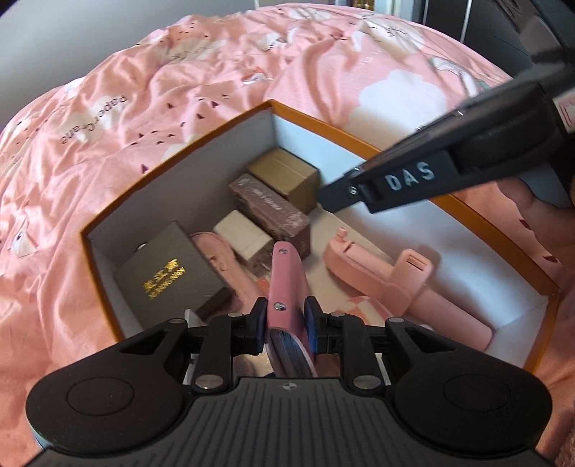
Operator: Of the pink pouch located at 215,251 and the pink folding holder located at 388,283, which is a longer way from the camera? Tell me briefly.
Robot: The pink pouch.
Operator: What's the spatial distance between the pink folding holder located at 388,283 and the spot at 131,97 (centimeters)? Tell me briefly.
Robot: 57.5 cm or so.
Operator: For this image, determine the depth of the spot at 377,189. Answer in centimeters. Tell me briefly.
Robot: About 11.5 cm.
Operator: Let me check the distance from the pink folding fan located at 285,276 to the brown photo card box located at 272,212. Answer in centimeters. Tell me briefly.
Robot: Approximately 10.3 cm.
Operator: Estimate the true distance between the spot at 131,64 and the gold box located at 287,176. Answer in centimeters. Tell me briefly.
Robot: approx 57.0 cm
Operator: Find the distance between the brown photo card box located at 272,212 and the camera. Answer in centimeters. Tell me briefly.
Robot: About 23.3 cm from the camera.
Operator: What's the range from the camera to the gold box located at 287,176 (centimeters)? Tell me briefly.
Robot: The camera is 25.2 cm from the gold box located at 287,176.
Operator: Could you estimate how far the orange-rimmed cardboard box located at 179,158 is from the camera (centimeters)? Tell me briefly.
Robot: That's 20.6 cm.
